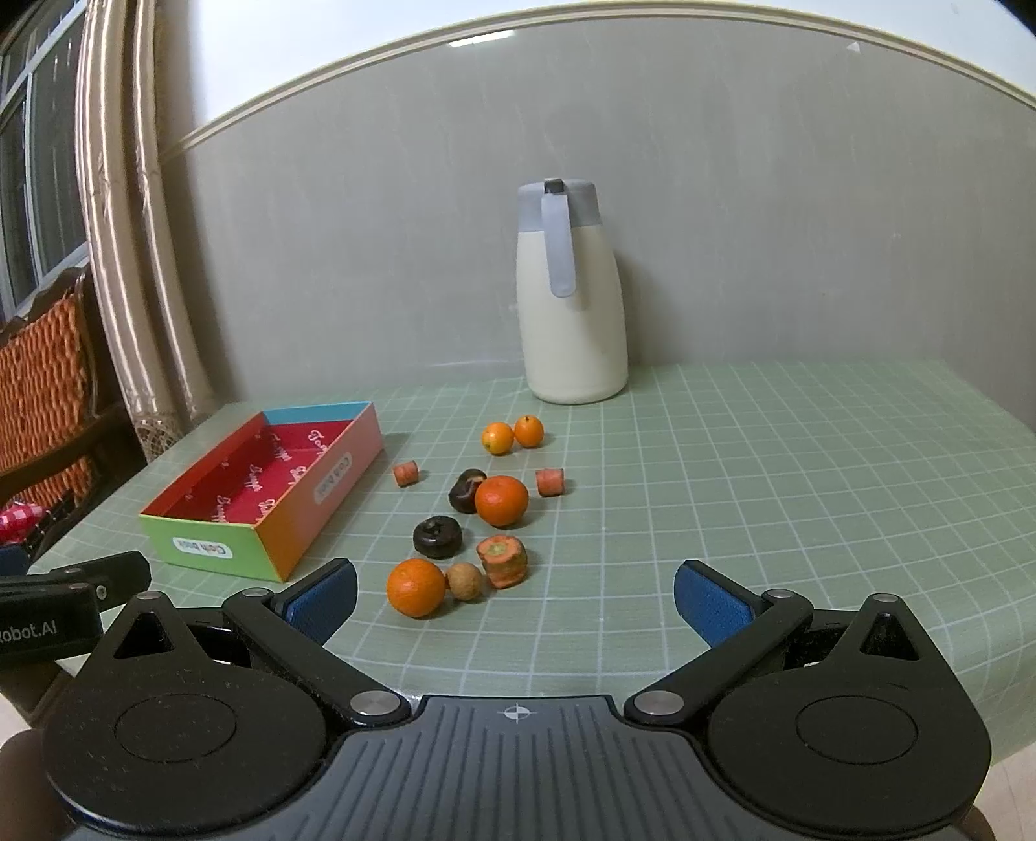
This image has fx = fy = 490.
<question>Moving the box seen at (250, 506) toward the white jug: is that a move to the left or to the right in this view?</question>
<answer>right</answer>
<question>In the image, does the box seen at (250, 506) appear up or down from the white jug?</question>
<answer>down</answer>
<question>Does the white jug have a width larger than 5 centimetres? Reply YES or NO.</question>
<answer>YES</answer>
